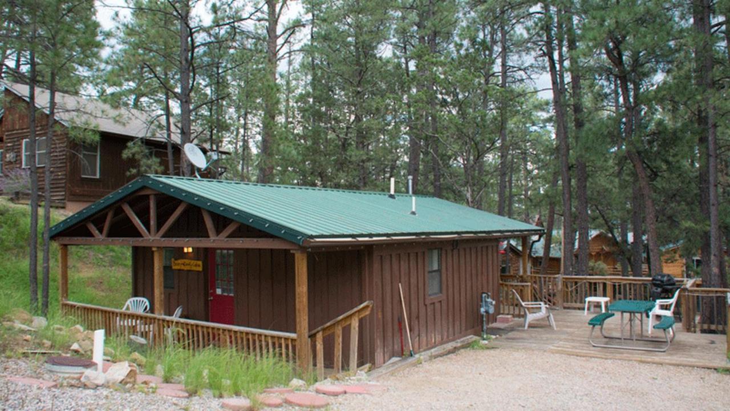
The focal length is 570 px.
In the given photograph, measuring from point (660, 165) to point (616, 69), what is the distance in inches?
111

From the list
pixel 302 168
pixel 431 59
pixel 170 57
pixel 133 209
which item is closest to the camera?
pixel 133 209

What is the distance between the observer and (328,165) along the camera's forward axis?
77.0 ft

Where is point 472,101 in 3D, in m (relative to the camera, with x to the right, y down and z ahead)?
(3.72, -3.58, 19.78)

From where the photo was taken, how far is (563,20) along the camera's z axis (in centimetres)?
1662

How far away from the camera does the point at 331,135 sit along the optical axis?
24.6 m

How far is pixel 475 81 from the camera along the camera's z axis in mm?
19438

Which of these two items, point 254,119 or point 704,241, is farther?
point 254,119

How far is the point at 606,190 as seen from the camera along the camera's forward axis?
2189cm

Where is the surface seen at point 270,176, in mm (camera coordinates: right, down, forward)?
(-3440, -1071, 20828)

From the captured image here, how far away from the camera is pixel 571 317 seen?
43.4 ft

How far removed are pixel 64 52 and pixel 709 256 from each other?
582 inches

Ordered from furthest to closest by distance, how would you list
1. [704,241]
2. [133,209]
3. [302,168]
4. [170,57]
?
[302,168] → [170,57] → [704,241] → [133,209]

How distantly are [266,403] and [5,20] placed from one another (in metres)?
9.29

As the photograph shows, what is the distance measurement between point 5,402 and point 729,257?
19240 millimetres

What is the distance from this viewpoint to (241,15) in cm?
1567

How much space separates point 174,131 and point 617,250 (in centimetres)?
1888

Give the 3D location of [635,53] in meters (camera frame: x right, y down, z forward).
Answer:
(6.44, -3.60, 13.60)

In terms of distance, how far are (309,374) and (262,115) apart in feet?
42.3

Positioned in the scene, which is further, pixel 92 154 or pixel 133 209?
pixel 92 154

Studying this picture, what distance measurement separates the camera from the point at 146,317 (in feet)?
28.6

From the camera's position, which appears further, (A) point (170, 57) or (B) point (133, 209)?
(A) point (170, 57)

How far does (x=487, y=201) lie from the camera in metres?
35.9
